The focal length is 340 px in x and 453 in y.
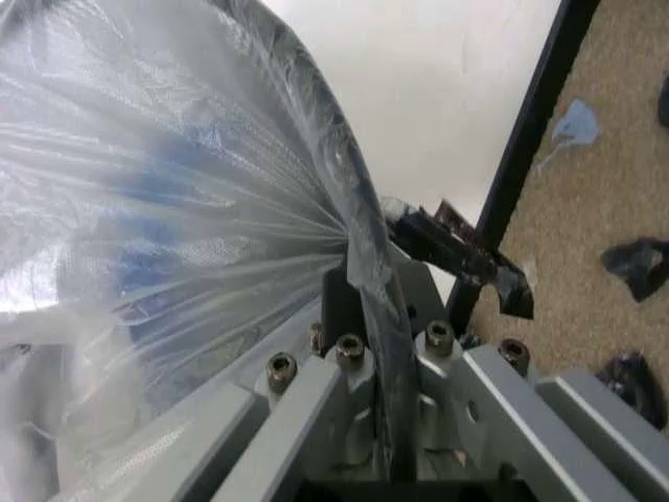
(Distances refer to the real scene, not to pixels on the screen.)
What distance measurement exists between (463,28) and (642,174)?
220mm

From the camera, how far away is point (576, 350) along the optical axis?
378mm

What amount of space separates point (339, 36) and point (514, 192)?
297 millimetres

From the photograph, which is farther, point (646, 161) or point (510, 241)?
point (510, 241)

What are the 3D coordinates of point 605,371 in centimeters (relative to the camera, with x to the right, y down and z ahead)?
(29.3, 9.3, 35.0)

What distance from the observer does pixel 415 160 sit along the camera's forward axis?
402 mm

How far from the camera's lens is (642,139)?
35.0 centimetres

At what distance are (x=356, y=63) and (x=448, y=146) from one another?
144 mm

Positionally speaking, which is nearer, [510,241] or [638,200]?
[638,200]

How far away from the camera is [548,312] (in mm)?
412

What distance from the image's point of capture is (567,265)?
1.314 ft

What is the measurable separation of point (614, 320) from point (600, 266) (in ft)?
0.152

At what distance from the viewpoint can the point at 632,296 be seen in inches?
13.35

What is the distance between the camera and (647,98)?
351 mm

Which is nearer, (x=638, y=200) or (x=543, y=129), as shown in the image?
(x=638, y=200)

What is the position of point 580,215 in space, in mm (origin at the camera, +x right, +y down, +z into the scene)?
(299, -35, 394)

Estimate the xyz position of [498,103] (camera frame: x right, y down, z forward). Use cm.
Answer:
(21.0, -14.2, 41.5)

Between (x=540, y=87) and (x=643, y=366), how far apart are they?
10.40 inches

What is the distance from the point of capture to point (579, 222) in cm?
39.4

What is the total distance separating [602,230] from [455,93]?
0.201 metres

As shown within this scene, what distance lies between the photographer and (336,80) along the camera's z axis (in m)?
0.343
